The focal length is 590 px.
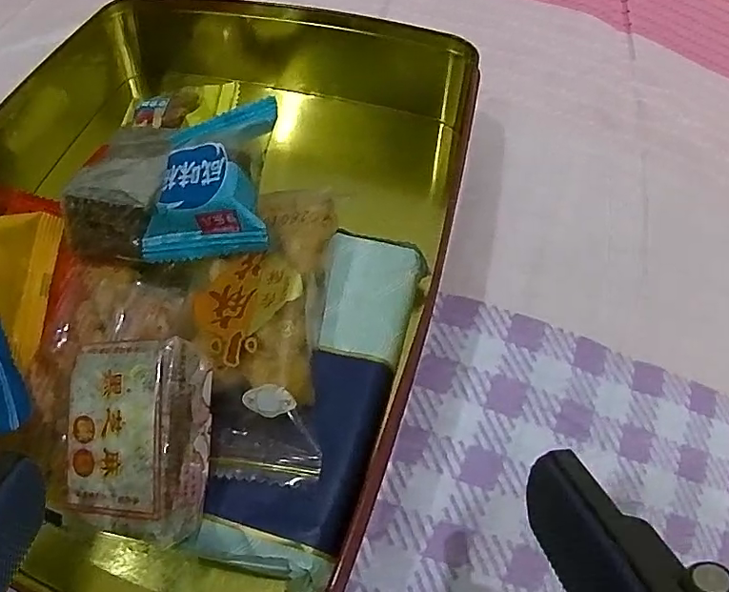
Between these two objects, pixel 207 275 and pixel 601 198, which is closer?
pixel 207 275

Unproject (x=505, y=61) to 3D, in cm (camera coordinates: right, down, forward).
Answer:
(7.9, -12.5, 29.5)

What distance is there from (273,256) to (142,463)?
72 mm

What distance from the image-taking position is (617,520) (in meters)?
0.083

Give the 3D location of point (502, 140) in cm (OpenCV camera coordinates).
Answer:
(6.4, -7.0, 25.9)

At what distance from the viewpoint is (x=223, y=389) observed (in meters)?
0.152

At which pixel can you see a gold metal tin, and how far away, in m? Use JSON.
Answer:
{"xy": [291, 39], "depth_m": 0.241}

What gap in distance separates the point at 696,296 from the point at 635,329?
39mm

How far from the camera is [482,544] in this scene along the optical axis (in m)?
0.161

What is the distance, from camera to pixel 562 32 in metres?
0.319

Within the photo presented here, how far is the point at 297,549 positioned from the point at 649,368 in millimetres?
139

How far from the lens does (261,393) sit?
14.9 cm

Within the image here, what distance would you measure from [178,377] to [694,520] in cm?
17.0

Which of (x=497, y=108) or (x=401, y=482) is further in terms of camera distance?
(x=497, y=108)

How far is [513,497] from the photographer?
170mm

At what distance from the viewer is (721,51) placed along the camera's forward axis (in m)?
0.338

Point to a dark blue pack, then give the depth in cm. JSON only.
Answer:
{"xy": [348, 450], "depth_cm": 15.5}

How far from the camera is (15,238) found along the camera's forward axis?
0.176m

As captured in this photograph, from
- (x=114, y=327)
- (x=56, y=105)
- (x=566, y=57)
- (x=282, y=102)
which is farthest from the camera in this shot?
(x=566, y=57)
